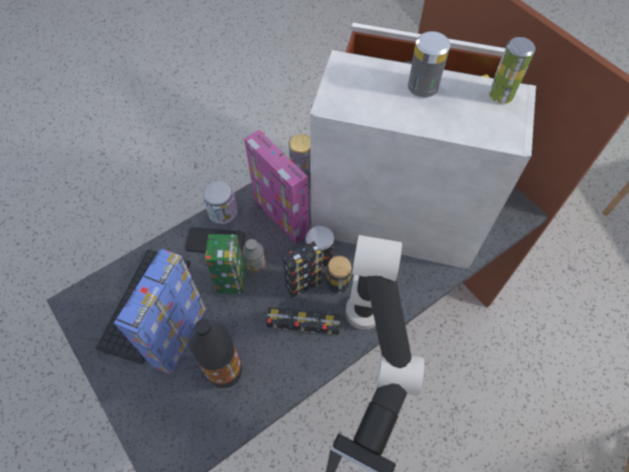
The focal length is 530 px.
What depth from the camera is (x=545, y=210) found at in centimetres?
156.8

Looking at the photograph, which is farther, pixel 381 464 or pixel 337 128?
pixel 337 128

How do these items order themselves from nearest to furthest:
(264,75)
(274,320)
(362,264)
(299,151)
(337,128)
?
(362,264)
(337,128)
(274,320)
(299,151)
(264,75)

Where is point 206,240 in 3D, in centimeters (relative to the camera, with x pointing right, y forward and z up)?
(-30.7, 151.7, -1.2)

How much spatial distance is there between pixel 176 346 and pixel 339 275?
436 millimetres

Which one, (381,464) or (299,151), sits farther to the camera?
(299,151)

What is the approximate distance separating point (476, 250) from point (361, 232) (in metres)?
0.30

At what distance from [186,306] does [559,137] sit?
1.03m

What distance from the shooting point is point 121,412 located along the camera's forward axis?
1287 millimetres

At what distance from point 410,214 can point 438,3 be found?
24.42 inches

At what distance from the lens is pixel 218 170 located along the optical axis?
2495mm

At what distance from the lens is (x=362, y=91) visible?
114.6 cm

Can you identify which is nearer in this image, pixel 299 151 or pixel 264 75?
pixel 299 151

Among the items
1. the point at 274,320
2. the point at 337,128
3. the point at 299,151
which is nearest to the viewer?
the point at 337,128

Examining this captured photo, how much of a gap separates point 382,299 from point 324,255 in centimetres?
47.7

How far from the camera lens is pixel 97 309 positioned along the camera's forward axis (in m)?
1.42

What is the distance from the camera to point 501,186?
3.777 ft

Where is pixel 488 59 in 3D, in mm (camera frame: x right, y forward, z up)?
(406, 1251, 413)

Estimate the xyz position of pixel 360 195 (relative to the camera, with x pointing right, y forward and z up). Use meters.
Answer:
(0.114, 1.309, 0.100)

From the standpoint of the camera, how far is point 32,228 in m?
2.33

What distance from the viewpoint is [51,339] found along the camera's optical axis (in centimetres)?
208.1

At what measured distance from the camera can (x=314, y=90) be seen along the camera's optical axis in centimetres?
275.1

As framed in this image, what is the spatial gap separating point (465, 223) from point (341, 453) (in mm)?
625
